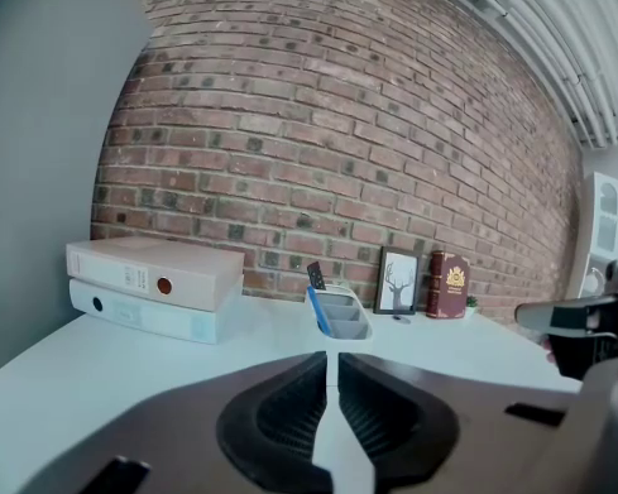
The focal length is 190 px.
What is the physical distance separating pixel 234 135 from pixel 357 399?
58.5cm

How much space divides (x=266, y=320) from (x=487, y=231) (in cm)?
89.1

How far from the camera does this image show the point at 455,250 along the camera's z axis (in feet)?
1.940

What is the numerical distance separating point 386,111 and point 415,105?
0.417 feet

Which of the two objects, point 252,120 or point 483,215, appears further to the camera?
point 483,215

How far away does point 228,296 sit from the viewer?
361mm

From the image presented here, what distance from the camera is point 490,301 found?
0.660 meters

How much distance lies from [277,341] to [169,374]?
186mm

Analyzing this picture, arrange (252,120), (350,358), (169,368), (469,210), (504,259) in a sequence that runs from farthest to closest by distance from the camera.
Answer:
(504,259)
(469,210)
(252,120)
(169,368)
(350,358)

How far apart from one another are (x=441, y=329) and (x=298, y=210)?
535 millimetres

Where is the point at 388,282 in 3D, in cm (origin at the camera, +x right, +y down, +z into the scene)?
(23.8, 10.6, 53.5)

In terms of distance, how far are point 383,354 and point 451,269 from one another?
0.414 m

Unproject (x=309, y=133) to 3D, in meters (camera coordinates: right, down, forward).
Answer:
(-0.005, -0.312, 0.487)

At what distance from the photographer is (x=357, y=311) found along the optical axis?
12.46 inches

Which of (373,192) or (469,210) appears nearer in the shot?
(373,192)

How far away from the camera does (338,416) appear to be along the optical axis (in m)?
0.182

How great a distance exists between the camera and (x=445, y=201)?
1.839 ft

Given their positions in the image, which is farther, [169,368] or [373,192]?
[373,192]

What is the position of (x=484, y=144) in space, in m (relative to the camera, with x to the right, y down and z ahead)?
(0.709, -0.444, 0.554)

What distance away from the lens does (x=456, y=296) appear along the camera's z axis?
52.6 centimetres

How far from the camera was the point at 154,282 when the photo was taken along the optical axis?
0.254 meters

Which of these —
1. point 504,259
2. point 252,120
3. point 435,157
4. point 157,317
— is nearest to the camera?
point 157,317

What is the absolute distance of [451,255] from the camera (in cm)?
53.5
